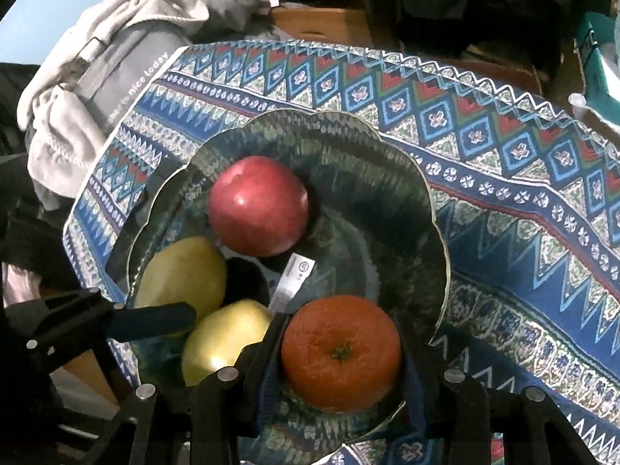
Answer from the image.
If you spun the picture half a turn, which of the red apple or the small orange near (x=340, y=346) would sit lower in the frame?
A: the red apple
B: the small orange
A

If the two were slid sideways, each keeping its distance from the camera, until they overlapped in the picture, which of the small orange near (x=340, y=346) or the red apple would be partly hidden?
A: the red apple
B: the small orange
A

Suppose a depth sensor read the small orange near (x=340, y=346) as exactly as far away as the red apple, and the reading for the red apple was accurate. Was the reading for the small orange near (x=340, y=346) too high or too low?
A: too low
B: too high
B

